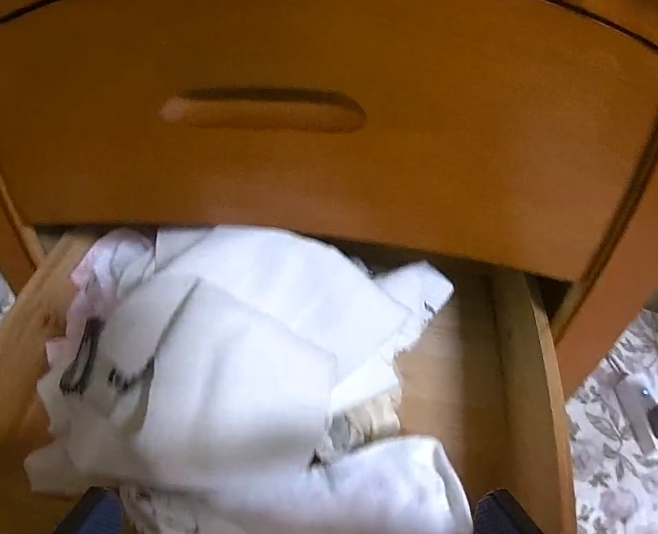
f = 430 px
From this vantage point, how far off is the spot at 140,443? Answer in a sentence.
Relative to the camera, the spot at 140,443 sits at a depth of 0.172 m.
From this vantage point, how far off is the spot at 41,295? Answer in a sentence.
Relative to the camera, the spot at 41,295 sits at a depth of 0.261 m.
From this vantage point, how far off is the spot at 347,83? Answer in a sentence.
Relative to the camera, the spot at 347,83 sits at a depth of 0.179 m.
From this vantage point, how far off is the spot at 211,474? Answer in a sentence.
Relative to the camera, the spot at 211,474 sits at a depth of 0.178 m.
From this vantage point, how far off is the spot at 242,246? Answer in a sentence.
Relative to the camera, the spot at 242,246 sits at a depth of 0.234 m.
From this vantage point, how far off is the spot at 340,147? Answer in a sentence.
Relative to the camera, the spot at 340,147 sits at a depth of 0.201 m.
